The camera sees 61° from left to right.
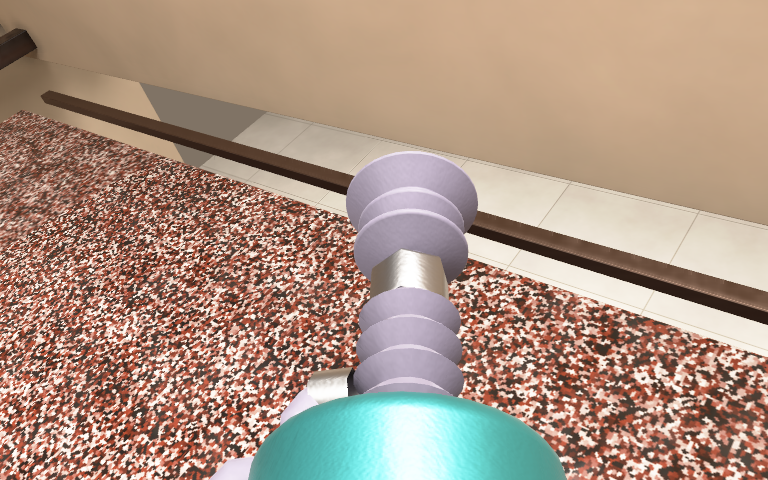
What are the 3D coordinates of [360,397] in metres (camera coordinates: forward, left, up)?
(0.072, 0.003, -0.017)

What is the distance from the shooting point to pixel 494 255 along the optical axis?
2.003m

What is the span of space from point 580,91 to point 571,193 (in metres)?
1.414

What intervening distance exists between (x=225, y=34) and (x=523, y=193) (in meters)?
1.302

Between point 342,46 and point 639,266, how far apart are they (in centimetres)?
52.3

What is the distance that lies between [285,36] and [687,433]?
0.784m

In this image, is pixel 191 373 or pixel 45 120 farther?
pixel 45 120

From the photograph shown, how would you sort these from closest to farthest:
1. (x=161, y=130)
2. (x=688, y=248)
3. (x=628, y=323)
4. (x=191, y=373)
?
(x=628, y=323)
(x=191, y=373)
(x=161, y=130)
(x=688, y=248)

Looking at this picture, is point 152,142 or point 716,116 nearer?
point 716,116

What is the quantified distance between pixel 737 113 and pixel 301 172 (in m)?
0.570

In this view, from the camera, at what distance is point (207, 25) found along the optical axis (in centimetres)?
113.1

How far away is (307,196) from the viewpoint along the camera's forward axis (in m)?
2.468

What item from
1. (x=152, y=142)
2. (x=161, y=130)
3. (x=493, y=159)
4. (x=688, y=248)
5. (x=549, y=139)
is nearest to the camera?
(x=549, y=139)

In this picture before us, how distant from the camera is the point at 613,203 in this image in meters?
2.037

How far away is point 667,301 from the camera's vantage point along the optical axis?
1725 mm

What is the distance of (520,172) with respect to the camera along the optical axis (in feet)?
7.407

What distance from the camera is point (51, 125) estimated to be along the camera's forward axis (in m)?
1.329

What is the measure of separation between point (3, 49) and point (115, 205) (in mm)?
866

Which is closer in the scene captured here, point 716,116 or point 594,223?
point 716,116

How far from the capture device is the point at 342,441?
68 millimetres

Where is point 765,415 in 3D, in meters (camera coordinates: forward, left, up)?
(0.545, -0.316, -0.146)

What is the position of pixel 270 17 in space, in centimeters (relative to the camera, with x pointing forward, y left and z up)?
(101.1, 17.5, 34.2)

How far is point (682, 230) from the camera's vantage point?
188.8cm
